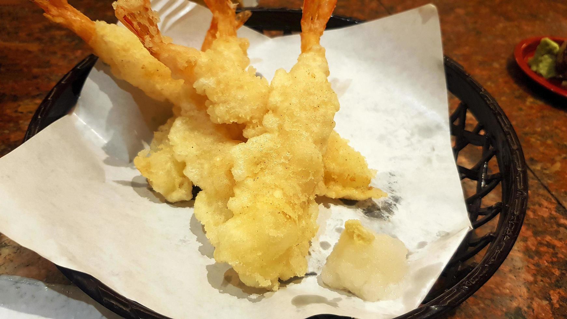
Which has the lower depth value, the green wasabi or the point at (548, 168)?
=> the point at (548, 168)
What's the z-distance of the point at (520, 100) from the camera? (in centimetres)
=> 28.1 cm
what depth is the point at (330, 40) at
(in centimetres)
=> 24.7 cm
